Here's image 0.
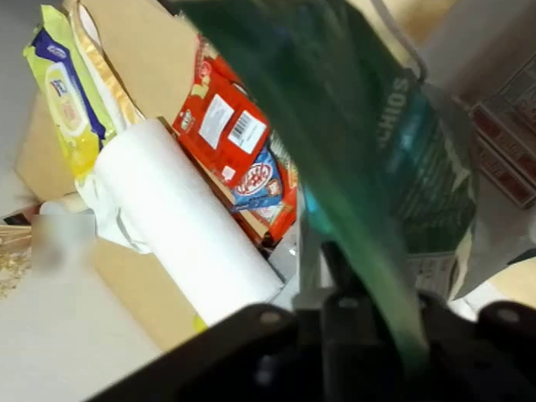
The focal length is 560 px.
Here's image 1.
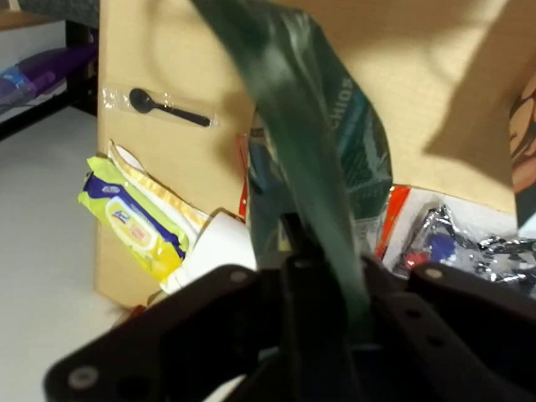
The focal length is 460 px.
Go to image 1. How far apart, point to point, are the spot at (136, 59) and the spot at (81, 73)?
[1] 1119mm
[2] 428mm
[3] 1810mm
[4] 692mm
[1]

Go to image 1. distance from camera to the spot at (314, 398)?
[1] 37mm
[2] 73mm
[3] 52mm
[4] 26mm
[2]

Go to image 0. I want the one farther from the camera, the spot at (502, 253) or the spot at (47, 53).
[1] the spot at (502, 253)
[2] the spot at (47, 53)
[2]

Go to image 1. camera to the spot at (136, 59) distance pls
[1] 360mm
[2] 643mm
[2]

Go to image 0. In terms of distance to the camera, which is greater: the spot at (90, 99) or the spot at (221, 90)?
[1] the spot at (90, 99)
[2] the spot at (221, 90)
[1]

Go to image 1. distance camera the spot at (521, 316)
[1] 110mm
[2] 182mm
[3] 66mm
[1]

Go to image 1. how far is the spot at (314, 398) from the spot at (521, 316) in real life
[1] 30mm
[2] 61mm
[2]

